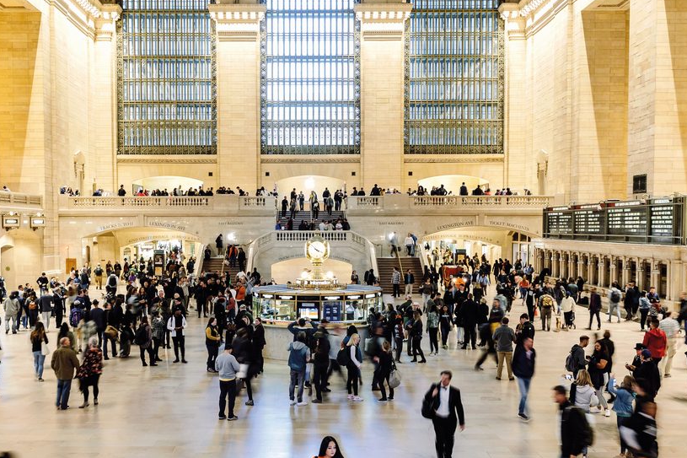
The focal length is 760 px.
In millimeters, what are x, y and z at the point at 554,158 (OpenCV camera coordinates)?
(10084, -3375, 36975)

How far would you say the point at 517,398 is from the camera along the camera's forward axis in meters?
11.9

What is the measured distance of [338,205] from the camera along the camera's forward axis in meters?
34.0

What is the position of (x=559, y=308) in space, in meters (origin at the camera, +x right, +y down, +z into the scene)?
(5.71, 2.12, 20.30)

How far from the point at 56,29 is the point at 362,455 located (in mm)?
31524

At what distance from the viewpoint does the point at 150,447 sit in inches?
355

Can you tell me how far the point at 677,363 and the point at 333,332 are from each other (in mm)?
7033

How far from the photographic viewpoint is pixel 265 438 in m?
9.51

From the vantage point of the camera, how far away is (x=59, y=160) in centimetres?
3469

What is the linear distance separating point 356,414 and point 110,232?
2773 cm

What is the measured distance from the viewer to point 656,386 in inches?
366

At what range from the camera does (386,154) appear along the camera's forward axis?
140 feet

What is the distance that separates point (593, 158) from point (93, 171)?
25.7 meters

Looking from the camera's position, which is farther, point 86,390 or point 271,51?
point 271,51

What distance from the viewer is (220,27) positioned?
138ft

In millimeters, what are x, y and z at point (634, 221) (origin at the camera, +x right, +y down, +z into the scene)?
(8909, -215, 23695)

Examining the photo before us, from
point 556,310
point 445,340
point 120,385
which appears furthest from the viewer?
point 556,310

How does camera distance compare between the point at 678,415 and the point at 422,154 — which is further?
the point at 422,154

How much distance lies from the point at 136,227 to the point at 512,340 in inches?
928

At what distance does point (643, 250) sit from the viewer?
22.6m

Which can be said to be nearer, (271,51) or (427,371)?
(427,371)

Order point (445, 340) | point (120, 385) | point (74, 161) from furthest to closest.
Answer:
point (74, 161), point (445, 340), point (120, 385)

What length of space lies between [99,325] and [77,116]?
26.5 m
